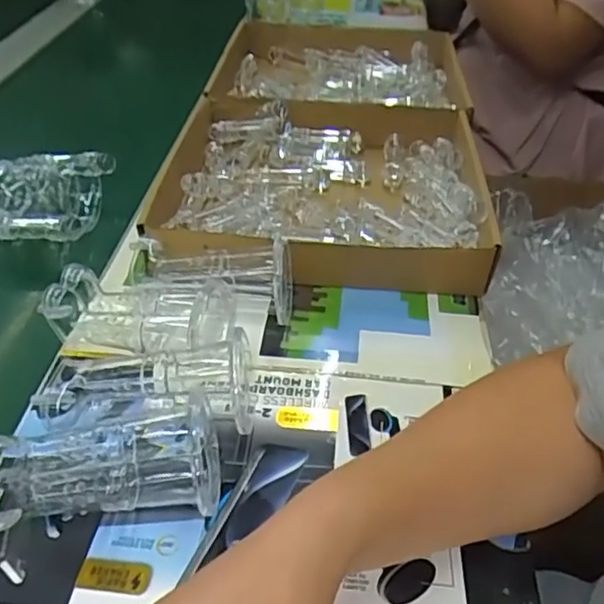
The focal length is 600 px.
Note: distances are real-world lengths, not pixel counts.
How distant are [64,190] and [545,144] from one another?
2.300ft

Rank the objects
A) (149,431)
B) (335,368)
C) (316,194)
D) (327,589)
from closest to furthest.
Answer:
1. (327,589)
2. (149,431)
3. (335,368)
4. (316,194)

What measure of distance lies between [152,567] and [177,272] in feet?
0.762

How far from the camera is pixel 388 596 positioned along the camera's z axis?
0.340 m

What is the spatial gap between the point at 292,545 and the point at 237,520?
0.132m

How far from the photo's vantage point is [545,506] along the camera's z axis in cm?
34.2

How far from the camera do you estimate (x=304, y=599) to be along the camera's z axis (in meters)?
0.238

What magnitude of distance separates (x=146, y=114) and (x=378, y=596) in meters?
1.458

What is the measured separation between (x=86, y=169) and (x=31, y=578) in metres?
0.411

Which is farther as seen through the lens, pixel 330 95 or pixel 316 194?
pixel 330 95

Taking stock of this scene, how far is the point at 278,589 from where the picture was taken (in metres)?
0.237

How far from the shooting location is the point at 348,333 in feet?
1.610

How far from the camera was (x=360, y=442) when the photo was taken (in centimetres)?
41.7

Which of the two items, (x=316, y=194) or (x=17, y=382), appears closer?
(x=316, y=194)

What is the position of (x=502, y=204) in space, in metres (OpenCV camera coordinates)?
(0.280, -0.136, 0.838)

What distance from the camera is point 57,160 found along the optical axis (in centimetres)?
61.0

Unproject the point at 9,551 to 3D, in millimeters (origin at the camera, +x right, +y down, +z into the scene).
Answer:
(-170, 145, 355)

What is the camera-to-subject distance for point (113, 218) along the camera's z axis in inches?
25.36

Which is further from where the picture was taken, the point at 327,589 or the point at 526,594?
the point at 526,594

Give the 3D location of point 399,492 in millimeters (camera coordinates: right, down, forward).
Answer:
(47, 92, 295)

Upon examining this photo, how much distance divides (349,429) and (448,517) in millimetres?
118

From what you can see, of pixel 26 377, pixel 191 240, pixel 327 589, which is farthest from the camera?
pixel 26 377

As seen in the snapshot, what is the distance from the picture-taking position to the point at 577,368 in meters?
0.353
